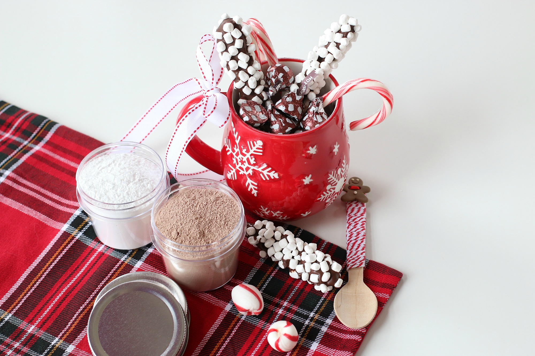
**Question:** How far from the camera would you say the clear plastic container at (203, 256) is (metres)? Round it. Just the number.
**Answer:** 0.49

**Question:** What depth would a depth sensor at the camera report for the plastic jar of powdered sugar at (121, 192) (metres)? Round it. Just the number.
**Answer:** 0.52

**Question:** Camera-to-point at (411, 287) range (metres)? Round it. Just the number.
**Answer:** 0.53

